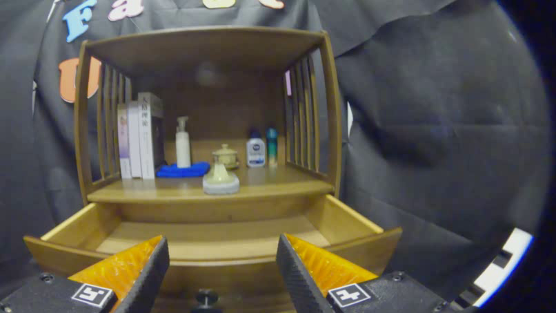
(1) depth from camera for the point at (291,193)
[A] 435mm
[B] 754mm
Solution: A
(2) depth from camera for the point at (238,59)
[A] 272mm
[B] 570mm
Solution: B
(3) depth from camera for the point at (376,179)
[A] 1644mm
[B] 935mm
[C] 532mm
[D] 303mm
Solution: B
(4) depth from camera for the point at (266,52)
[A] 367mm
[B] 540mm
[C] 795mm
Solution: B
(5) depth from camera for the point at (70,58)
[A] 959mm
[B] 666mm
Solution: B
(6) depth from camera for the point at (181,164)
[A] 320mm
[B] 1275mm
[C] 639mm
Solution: C
